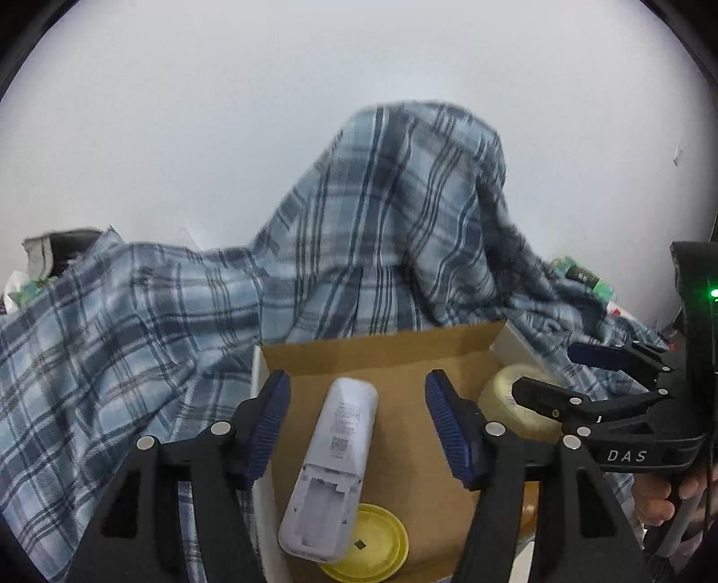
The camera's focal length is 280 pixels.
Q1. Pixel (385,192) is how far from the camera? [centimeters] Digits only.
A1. 18.7

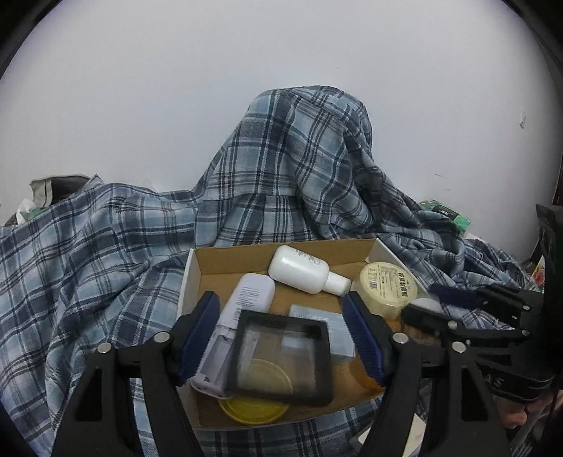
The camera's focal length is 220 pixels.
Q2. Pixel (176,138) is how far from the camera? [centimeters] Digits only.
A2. 32.1

